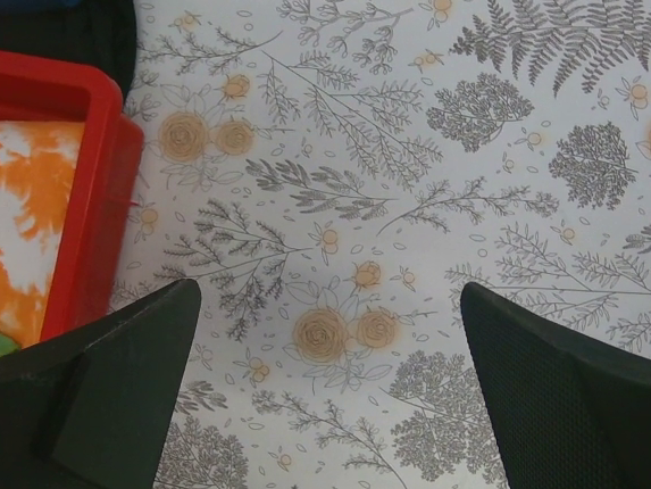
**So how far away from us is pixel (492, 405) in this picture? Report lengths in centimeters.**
I'd say 12.1 centimeters.

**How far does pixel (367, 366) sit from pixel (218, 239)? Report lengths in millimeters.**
Close to 143 millimeters.

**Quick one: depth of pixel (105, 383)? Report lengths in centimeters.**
9.1 centimeters, roughly.

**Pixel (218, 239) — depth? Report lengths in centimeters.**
Its depth is about 33.4 centimeters.

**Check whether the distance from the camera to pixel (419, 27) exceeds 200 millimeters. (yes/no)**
Yes

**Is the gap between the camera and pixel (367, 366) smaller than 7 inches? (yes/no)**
No

